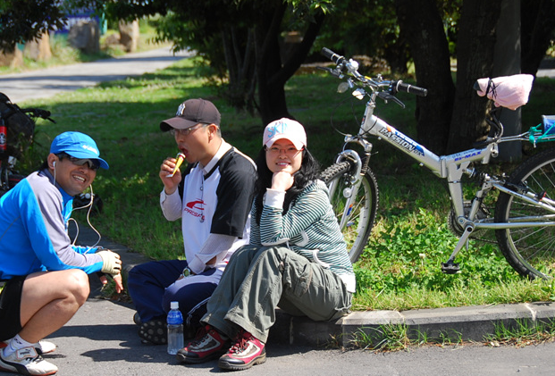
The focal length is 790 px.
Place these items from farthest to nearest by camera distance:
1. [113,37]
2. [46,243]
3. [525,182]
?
[113,37] > [525,182] > [46,243]

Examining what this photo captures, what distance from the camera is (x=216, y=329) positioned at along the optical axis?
4319 mm

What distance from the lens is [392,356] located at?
14.1 feet

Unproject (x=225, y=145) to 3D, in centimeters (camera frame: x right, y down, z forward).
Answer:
(-31, -26, 474)

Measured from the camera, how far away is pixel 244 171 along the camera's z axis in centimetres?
455

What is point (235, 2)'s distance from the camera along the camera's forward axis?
8.62m

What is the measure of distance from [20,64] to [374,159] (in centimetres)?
2044

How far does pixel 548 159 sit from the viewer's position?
4.82 m

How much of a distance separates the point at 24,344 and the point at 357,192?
2330mm

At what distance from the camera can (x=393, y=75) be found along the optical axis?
1971 centimetres

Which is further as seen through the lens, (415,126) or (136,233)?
(415,126)

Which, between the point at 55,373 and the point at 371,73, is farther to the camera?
the point at 371,73

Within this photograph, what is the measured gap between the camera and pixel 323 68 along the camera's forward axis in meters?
5.09

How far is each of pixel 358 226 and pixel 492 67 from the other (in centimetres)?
328

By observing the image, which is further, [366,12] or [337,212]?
[366,12]

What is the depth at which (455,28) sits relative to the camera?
15072mm

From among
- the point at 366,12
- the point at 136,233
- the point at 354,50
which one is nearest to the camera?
the point at 136,233

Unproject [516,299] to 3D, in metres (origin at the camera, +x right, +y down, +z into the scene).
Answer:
(1.37, 0.64, 4.60)

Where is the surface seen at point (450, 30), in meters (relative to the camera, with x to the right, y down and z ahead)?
(3.39, -3.08, 15.74)

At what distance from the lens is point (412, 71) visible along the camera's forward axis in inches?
857

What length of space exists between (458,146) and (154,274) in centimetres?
412

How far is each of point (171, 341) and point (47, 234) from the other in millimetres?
971

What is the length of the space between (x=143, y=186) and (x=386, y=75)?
12.2 metres
